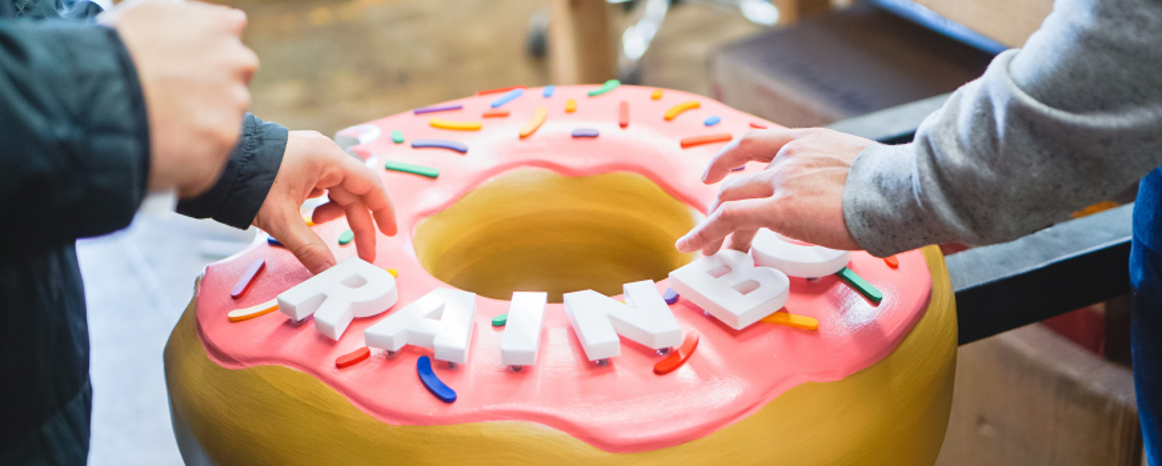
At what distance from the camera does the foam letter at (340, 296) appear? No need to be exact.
999 millimetres or so.

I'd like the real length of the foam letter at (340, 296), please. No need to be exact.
It measures roughly 100 millimetres.

